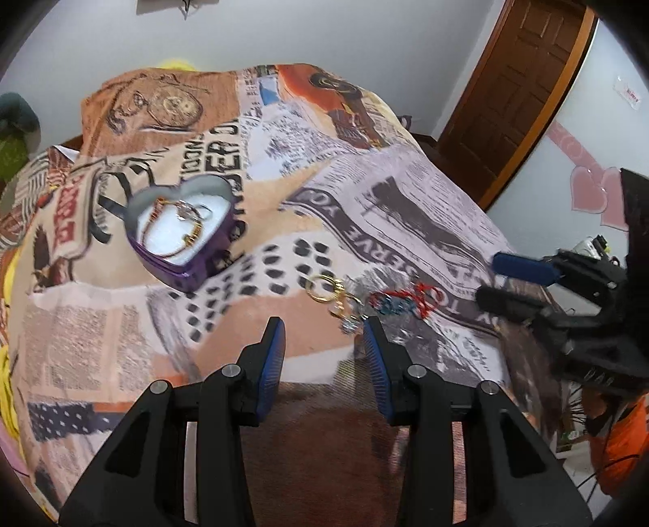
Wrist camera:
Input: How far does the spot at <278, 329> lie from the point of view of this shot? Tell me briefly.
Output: The depth of the spot at <278, 329> is 0.108 metres.
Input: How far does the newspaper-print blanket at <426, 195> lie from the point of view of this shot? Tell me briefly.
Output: The depth of the newspaper-print blanket at <426, 195> is 0.305 metres.
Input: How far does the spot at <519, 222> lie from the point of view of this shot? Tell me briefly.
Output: The depth of the spot at <519, 222> is 0.928 metres.
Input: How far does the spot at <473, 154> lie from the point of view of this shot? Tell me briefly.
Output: The depth of the spot at <473, 154> is 1.576 metres.
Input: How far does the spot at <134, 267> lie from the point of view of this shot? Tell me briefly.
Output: The depth of the spot at <134, 267> is 0.164 metres.
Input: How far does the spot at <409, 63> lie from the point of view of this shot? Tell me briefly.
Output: The depth of the spot at <409, 63> is 1.242 metres.
